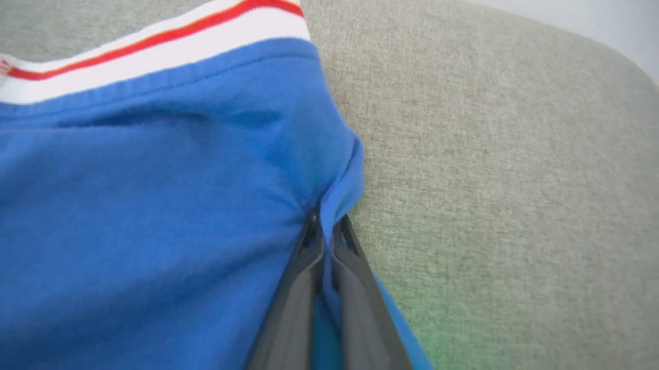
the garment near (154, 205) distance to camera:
91 millimetres
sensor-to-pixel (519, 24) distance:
180 millimetres
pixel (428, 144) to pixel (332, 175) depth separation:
22 millimetres
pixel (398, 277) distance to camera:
97 millimetres
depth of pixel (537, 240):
113 millimetres
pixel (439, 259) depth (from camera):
102 millimetres
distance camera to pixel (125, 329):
79 millimetres
